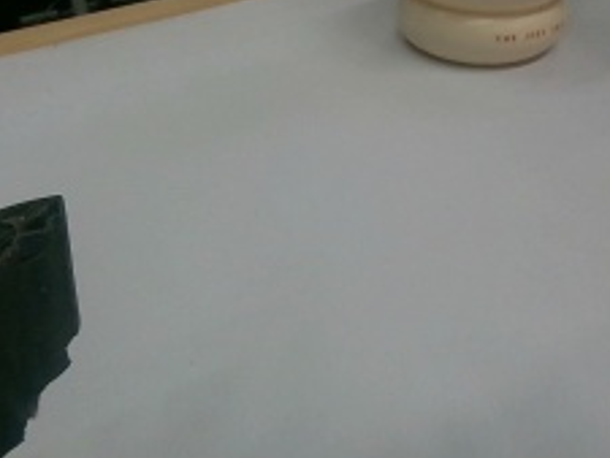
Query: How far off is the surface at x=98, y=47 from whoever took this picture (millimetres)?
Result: 389
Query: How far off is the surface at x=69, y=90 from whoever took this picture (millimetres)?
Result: 345
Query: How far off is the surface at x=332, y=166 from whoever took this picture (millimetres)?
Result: 278
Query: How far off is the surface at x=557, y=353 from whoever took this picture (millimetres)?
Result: 197
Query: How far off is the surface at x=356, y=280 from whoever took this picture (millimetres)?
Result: 224
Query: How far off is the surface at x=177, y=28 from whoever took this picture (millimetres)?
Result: 410
